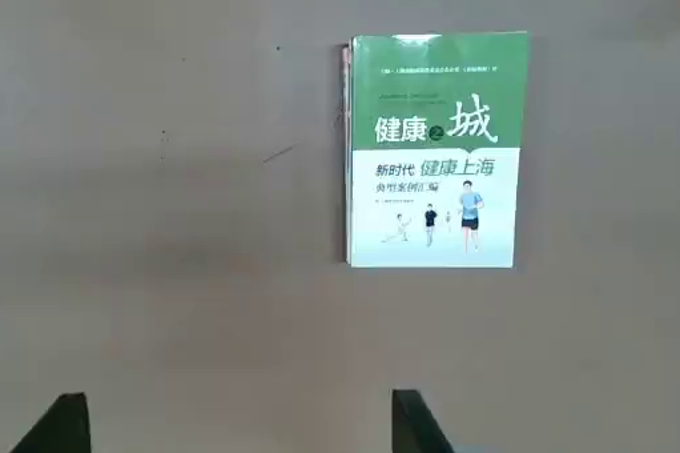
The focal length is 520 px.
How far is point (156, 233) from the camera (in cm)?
59.9
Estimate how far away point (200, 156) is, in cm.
57.9
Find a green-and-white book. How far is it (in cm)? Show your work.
Location: (437, 152)
Opposite edges: (436, 33), (436, 267)
Span in the image = 267 − 33 = 234 px
Actual span ≈ 23.9 cm
Depth = focal length × actual span ÷ span in the image = 520 × 23.9 ÷ 234 = 53.1 cm
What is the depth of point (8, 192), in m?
0.59
